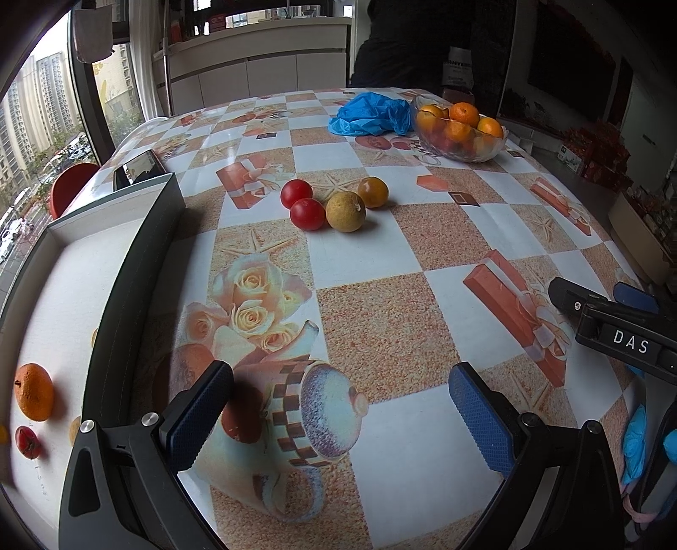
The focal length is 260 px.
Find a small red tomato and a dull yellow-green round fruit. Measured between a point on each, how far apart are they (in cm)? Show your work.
Small red tomato: at (306, 214), depth ≈ 15.9 cm
Dull yellow-green round fruit: at (346, 213), depth ≈ 15.3 cm
Difference in the image plane ≈ 2.5 cm
Depth difference = 15.9 - 15.3 = 0.6 cm
Straight-line distance = √(difference in the image plane² + depth difference²) = √(2.5² + 0.6²) = 2.6 cm
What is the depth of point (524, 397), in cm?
10.3
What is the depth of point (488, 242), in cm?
17.1
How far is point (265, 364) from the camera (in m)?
0.12
